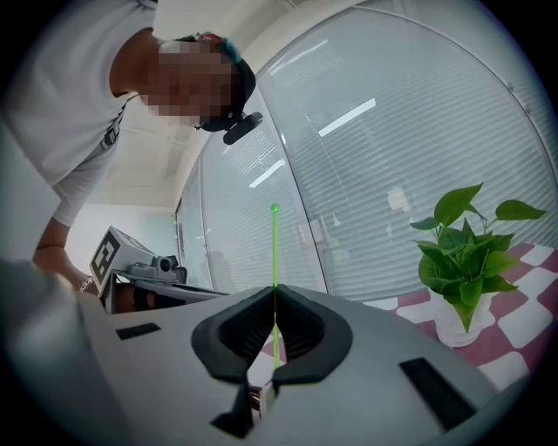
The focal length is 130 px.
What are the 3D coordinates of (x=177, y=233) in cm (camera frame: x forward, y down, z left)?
(240.2, 29.6, 218.4)

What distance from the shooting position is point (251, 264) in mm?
686

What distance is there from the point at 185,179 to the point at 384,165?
8.173 feet

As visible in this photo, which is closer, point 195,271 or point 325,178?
point 325,178

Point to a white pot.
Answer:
(454, 327)

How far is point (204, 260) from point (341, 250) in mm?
1238

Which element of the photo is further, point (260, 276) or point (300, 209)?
point (260, 276)

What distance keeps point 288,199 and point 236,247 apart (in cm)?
46.1

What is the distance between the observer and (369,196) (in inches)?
13.86

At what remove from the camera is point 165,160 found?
2.148 meters

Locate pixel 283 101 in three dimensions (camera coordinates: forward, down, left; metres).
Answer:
(0.578, -0.654, -0.025)

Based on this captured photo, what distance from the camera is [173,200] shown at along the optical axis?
256.9 centimetres

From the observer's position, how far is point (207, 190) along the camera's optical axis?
1137mm

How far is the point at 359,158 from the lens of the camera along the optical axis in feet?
1.200

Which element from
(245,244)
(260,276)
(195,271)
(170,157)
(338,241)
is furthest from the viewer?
(170,157)

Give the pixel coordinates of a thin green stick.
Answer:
(274, 253)

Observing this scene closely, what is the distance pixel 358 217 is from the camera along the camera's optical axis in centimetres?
37.4

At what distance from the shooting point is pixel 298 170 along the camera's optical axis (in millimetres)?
517

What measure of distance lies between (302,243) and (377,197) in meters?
0.298
